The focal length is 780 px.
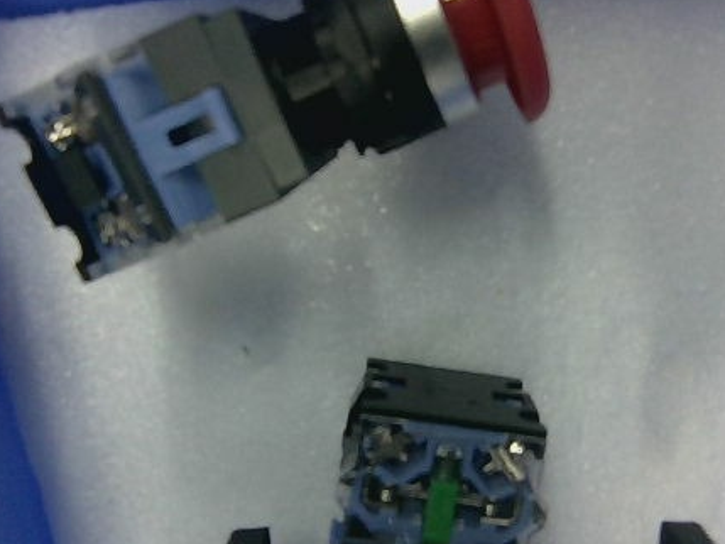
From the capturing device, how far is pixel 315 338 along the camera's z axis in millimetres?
158

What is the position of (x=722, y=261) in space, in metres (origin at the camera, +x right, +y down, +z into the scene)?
(0.074, -0.002, 0.158)

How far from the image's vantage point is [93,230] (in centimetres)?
12.3

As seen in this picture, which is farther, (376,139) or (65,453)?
(65,453)

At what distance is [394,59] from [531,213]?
0.180 ft

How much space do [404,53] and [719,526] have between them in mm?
128

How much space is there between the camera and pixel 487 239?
0.15 m

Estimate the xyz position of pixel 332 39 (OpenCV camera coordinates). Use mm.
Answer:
(-4, -34, 114)

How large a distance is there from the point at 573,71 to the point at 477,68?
4.5 cm

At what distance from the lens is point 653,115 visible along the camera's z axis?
0.15 metres

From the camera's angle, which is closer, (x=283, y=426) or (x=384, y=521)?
(x=384, y=521)

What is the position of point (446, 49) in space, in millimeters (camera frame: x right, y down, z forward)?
(12, -31, 111)

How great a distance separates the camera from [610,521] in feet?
0.55

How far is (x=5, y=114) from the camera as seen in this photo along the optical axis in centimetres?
11.7

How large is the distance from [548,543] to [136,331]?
0.322ft

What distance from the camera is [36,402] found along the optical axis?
0.16m

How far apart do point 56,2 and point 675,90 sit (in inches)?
4.63

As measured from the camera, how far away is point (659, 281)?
15.9 centimetres

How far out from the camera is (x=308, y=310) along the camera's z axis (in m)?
0.16

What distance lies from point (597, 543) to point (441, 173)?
0.289 ft

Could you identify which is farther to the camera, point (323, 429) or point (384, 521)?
point (323, 429)
